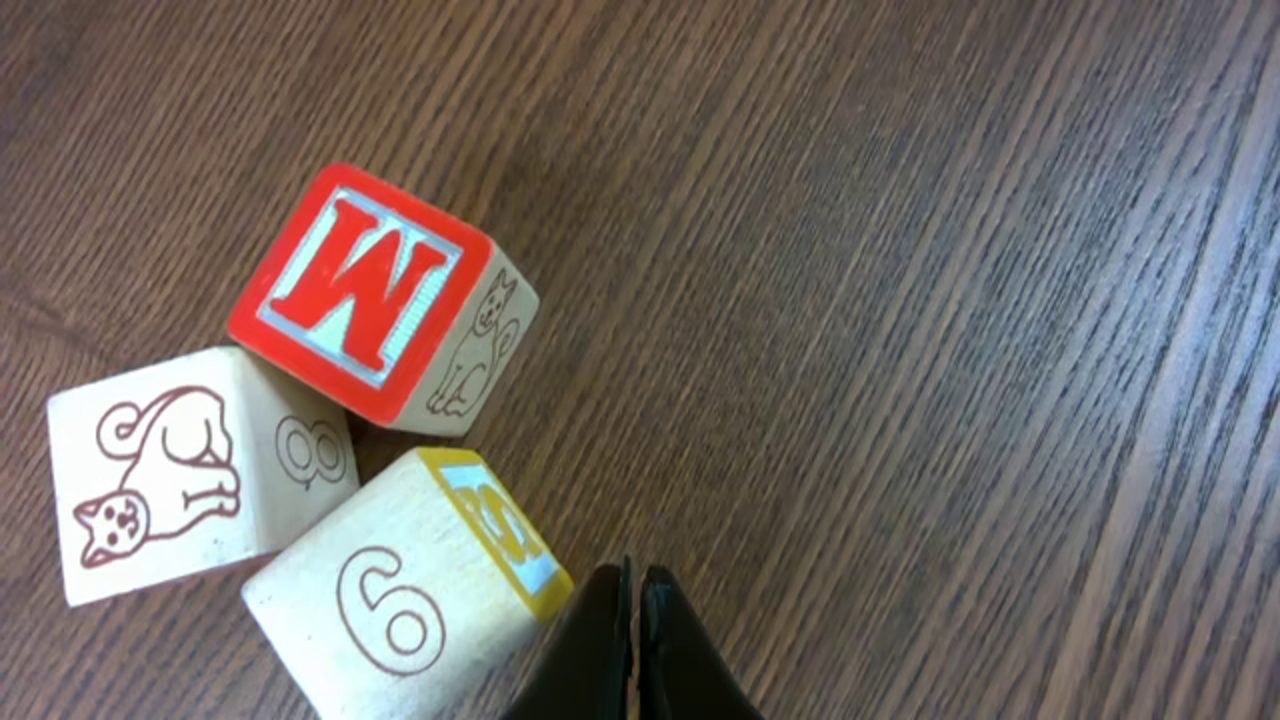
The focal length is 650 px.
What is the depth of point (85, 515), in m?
0.089
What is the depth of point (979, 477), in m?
0.110
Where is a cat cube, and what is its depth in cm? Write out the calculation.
Pixel: (203, 453)
Endpoints: (166, 362), (221, 565)
Size in pixels = √((221 - 166)² + (565 - 362)²) = 210 px
Physical size ≈ 3.0 cm
Distance from the camera = focal length · physical size / size in pixels = 650 · 3.0 / 210 = 9.3 cm
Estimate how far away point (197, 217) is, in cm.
12.9
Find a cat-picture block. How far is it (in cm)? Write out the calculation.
Pixel: (389, 301)
Endpoints: (278, 239), (500, 371)
Size in pixels = √((500 - 278)² + (371 - 239)²) = 258 px
Physical size ≈ 3.9 cm
Distance from the camera = focal length · physical size / size in pixels = 650 · 3.9 / 258 = 9.8 cm
